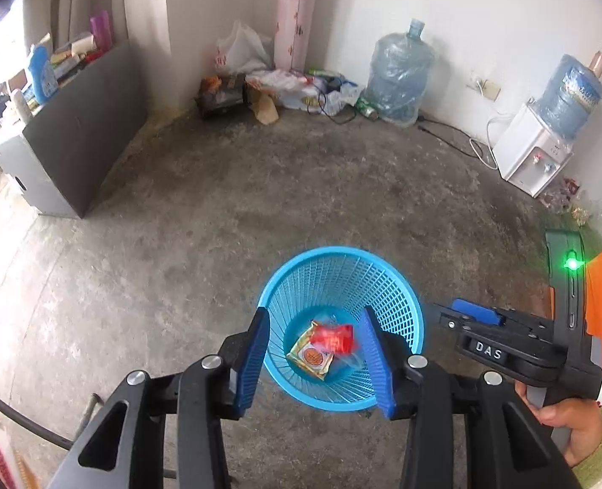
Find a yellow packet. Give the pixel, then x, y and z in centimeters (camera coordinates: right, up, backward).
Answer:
(310,357), at (1.7, -23.0, -49.5)

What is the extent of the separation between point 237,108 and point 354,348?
93.3 centimetres

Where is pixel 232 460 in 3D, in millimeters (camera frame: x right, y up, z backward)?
(-153, -449, -390)

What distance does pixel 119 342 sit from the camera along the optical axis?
0.485 metres

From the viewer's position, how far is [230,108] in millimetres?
876

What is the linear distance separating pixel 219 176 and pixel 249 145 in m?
0.173

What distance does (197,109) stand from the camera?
37.53 inches

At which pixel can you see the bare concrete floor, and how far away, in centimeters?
[187, 255], 61.7 centimeters

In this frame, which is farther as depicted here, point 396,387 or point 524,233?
point 524,233

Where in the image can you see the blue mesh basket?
(340,276)

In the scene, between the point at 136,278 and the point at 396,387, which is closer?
the point at 396,387

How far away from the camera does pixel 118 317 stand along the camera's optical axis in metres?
0.515

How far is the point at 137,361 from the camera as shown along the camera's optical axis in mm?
471

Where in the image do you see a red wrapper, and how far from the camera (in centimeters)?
(335, 338), 49.5 centimeters

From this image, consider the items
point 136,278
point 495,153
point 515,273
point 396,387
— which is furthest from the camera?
point 495,153

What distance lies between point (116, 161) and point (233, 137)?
18.68 inches

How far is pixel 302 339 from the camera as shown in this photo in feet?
1.706

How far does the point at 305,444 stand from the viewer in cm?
42.5

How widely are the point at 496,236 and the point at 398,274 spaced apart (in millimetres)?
657

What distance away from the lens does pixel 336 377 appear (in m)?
0.476

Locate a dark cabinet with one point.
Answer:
[86,141]

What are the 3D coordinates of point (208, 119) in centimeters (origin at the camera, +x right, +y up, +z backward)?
(-37.8, 50.3, -91.6)

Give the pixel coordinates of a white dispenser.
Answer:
(534, 149)
